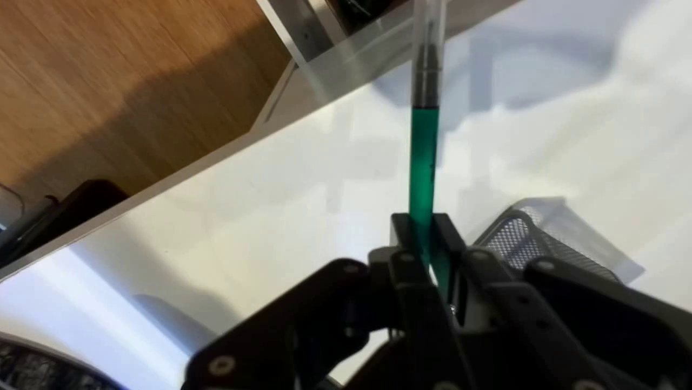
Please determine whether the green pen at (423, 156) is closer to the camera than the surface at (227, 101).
Yes.

